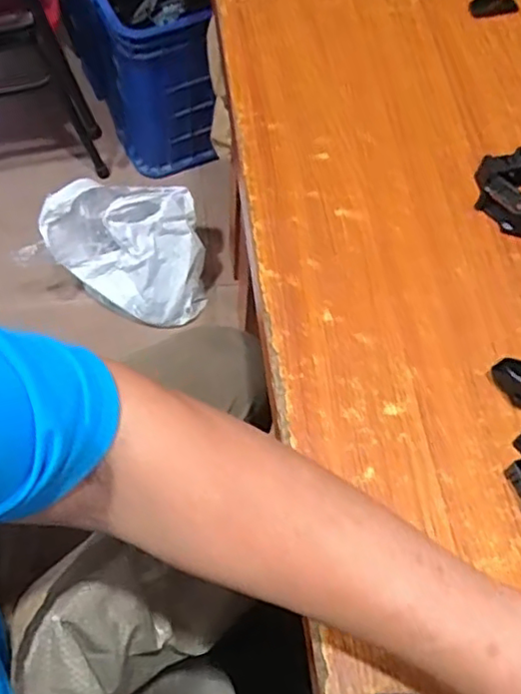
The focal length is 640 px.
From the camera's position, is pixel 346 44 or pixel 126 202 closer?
pixel 346 44

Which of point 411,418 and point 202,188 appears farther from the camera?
point 202,188

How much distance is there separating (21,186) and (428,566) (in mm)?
1196

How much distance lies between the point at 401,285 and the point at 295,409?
122 mm

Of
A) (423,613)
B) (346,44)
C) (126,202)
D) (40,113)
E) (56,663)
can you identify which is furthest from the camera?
(40,113)

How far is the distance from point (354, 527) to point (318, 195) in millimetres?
290

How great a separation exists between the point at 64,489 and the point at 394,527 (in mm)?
152

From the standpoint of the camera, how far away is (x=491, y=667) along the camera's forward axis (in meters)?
0.276

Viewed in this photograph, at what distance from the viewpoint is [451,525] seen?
37.7 cm

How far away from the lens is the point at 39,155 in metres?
1.298

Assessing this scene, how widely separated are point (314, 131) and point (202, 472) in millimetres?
353

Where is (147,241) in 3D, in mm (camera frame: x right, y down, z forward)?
(-190, -172, 1060)

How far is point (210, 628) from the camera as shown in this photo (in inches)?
21.12

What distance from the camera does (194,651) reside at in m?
0.541

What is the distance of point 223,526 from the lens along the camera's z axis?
10.58 inches

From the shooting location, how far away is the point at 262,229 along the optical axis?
1.562 feet

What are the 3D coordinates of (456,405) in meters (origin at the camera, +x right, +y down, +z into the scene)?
(0.123, 0.038, 0.416)

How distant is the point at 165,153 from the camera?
132.0cm

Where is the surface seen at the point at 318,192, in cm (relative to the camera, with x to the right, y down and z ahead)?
(4.3, -11.6, 50.3)

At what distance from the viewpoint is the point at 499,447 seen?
1.328ft

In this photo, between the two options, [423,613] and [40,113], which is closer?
[423,613]

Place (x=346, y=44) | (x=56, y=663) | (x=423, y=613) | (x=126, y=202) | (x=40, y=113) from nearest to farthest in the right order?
(x=423, y=613)
(x=56, y=663)
(x=346, y=44)
(x=126, y=202)
(x=40, y=113)

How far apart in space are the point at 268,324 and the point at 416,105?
25.8 cm
